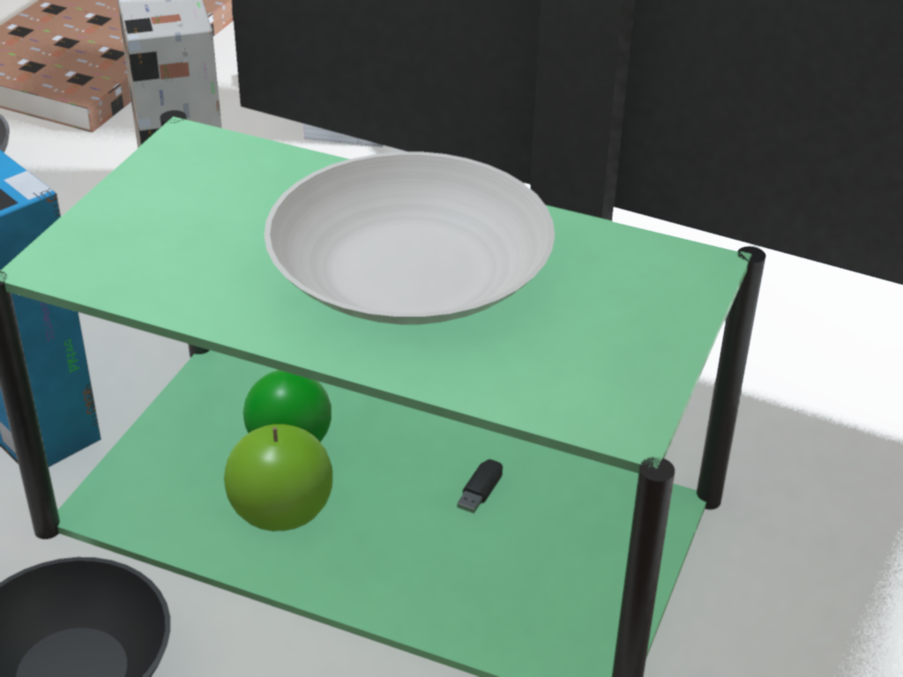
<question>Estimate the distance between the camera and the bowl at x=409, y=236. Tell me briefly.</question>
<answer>It's 817 mm away.</answer>
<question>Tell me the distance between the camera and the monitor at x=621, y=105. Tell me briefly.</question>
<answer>Somewhere near 983 mm.</answer>
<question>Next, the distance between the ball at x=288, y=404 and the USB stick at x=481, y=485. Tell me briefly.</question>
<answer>Looks like 131 mm.</answer>
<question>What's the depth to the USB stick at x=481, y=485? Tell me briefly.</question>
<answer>921 mm, roughly.</answer>
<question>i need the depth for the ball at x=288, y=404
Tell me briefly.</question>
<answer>The ball at x=288, y=404 sits about 917 mm away.</answer>
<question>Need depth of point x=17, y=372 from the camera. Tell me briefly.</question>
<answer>Roughly 820 mm.</answer>
